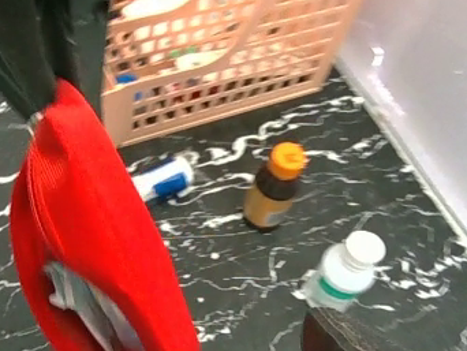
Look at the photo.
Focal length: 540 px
How far ahead of the fingertips, in the direction they point, is the red fabric at 79,215?
Answer:
about 4.0 cm
State the distance between the gripper fingertips and the brown bottle at 276,182.
Answer:
about 35.2 cm
From the jaws, how far left or right is the white-capped bottle at 343,276?
Answer:
right: 15.4 cm
Gripper needs to go left or right to reach the red fabric at 79,215?
Answer:
left
